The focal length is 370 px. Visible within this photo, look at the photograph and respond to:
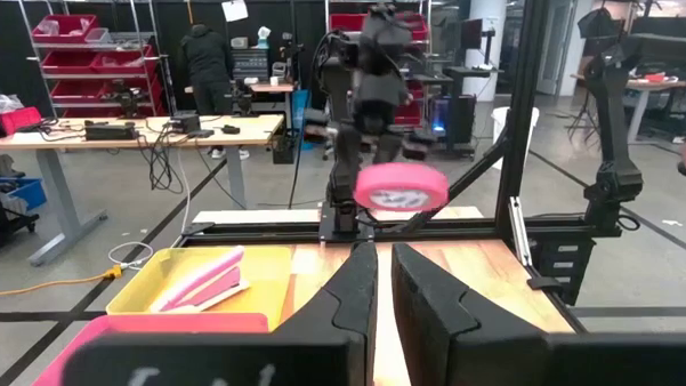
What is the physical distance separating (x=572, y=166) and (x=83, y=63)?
512.6 centimetres

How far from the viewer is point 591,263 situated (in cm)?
218.2

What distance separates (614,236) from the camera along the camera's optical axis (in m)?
0.838

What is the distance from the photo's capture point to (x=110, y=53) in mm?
3854

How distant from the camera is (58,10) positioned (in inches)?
151.04

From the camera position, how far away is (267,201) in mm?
3033

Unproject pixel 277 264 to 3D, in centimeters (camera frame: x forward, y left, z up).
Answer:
(75.8, 13.3, -14.6)

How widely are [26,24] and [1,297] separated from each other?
3065 millimetres

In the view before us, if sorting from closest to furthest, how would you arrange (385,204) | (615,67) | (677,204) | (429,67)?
(385,204), (615,67), (677,204), (429,67)

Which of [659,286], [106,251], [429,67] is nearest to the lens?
[659,286]

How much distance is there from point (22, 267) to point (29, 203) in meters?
0.853

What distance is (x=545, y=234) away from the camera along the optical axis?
83.0 cm

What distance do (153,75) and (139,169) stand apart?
0.995 m

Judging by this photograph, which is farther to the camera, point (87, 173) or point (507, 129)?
point (87, 173)

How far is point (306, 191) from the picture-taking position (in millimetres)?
3249

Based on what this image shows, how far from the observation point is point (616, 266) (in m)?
2.138

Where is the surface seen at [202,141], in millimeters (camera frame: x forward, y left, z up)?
(2013, 757, 280)

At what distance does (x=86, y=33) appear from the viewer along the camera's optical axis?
12.499ft

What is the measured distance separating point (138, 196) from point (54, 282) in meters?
1.210

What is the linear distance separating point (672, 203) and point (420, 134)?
11.532 ft

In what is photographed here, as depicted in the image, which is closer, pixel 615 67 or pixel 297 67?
pixel 615 67

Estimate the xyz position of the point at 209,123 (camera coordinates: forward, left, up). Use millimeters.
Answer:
(2312, 827, 427)

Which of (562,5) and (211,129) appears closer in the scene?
(211,129)
